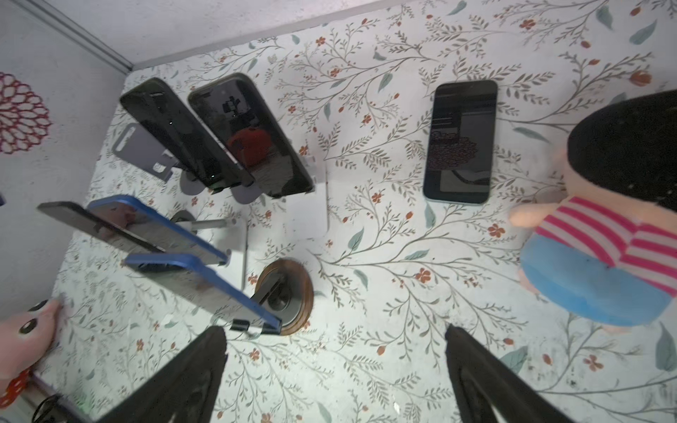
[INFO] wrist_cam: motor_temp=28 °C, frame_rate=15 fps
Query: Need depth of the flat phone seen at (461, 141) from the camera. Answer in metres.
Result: Approximately 0.284 m.
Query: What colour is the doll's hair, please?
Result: Black
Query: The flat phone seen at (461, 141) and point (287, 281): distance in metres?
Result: 0.277 m
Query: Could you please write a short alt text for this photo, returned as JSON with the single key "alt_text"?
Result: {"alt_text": "Overhead view of several phones on stands, one phone lying flat and a plush doll on a floral-patterned surface, with dark gripper fingers at the bottom edge."}
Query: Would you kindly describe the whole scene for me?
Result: A surface covered in a pattern of leaves and small flowers holds several phones propped on stands at the left, with another phone lying flat nearer the middle. A plush doll with dark hair lies at the right, and part of a pink object shows at the left edge. Two dark gripper fingers reach in from the bottom.
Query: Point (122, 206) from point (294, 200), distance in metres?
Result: 0.191 m
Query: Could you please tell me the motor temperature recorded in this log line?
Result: The recorded motor temperature is 28 °C.
